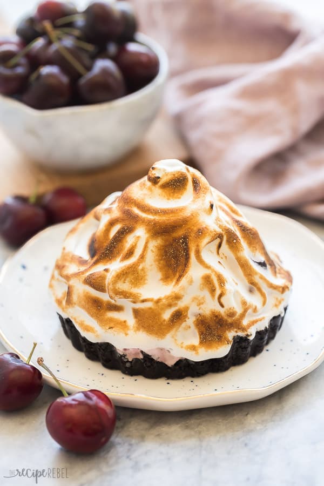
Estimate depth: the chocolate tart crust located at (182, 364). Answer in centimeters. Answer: 41.0
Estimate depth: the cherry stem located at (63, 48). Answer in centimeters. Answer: 51.4
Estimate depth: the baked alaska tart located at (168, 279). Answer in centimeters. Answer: 41.0
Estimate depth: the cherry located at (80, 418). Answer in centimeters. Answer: 38.0
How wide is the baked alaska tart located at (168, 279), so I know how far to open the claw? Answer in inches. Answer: 3.9
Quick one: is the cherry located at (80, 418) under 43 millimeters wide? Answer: Yes
